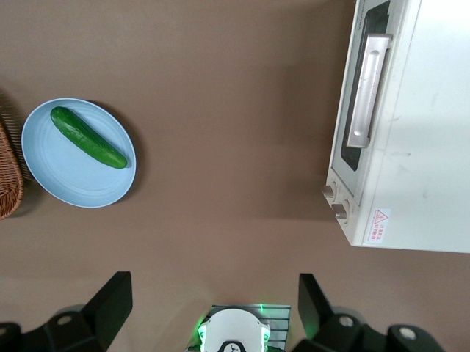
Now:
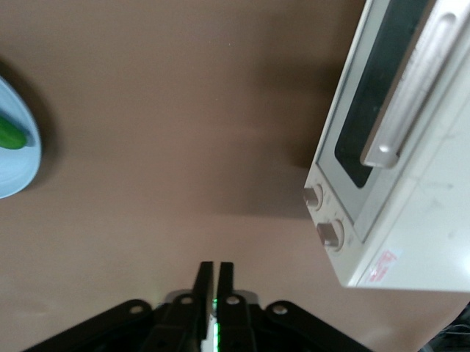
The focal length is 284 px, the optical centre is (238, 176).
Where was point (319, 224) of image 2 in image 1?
[332, 205]
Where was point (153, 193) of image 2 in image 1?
[209, 202]
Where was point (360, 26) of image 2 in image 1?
[347, 66]
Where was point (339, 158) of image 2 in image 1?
[343, 156]
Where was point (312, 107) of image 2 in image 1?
[324, 127]
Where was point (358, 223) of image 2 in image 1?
[355, 194]
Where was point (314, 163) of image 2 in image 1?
[330, 168]
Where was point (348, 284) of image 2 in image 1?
[355, 242]
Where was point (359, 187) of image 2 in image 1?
[355, 170]
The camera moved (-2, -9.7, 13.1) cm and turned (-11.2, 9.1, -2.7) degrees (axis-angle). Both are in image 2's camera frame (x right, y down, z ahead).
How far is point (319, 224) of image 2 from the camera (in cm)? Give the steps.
In image 1: (332, 205)
Lens distortion: small
Without the rotation = (332, 205) rotated by (11.2, -9.1, 2.7) degrees = (284, 152)
Disparity in y = 152 − 224 = -72 px
Pixels from centre = 152 − 176 = -24 px
Depth = (focal length × move down − pixels from centre × move ahead) ÷ disparity = (284 × (-9.7) − (-24) × 13.1) ÷ (-72) = (-2754.8 − (-314.4)) ÷ (-72) = -2440.4 ÷ (-72) = 33.9 cm
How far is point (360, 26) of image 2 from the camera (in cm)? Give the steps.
In image 1: (347, 66)
Lens distortion: small
Without the rotation = (347, 66) rotated by (11.2, -9.1, 2.7) degrees = (312, 8)
Disparity in x = 312 − 360 = -48 px
Pixels from centre = 312 − 238 = 74 px
Depth = (focal length × move right − pixels from centre × move ahead) ÷ disparity = (284 × (-2) − 74 × 13.1) ÷ (-48) = (-568 − 969.4) ÷ (-48) = -1537.4 ÷ (-48) = 32.0 cm
